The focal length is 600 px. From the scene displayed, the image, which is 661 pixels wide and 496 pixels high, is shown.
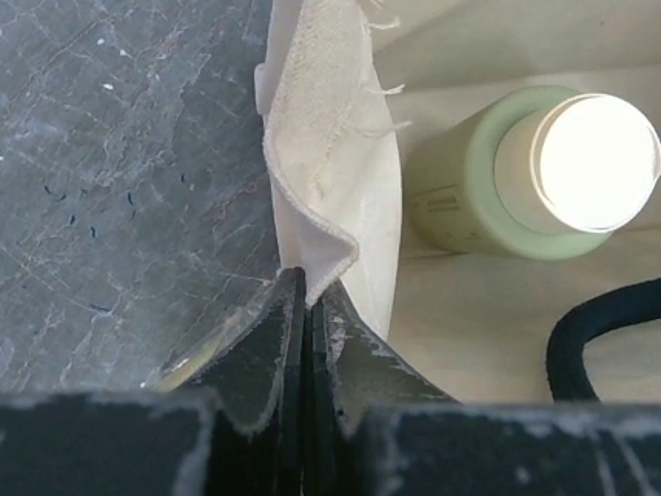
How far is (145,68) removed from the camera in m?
0.34

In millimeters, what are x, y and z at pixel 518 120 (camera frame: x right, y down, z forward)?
(65, -44, 206)

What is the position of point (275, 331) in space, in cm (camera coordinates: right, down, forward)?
(-0.9, 1.4, 10.1)

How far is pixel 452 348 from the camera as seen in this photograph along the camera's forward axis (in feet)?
1.05

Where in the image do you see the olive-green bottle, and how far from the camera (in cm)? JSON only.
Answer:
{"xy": [541, 179], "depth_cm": 18.7}

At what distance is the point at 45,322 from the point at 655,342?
320 mm

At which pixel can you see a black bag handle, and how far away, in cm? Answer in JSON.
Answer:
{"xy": [657, 301], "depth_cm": 29.0}

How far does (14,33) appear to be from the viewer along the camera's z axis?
0.33 metres

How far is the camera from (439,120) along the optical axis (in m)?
0.34

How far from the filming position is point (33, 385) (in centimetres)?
33.7

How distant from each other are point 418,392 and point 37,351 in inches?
12.33

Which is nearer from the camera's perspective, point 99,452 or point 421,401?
point 99,452

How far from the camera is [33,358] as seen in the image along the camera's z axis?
33.6cm

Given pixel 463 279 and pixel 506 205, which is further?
pixel 463 279

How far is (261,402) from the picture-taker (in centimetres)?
7.4

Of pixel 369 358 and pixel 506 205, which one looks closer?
pixel 369 358

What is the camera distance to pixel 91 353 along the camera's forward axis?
1.111 feet

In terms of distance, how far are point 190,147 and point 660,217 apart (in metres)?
0.28

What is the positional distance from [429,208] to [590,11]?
12.0 centimetres
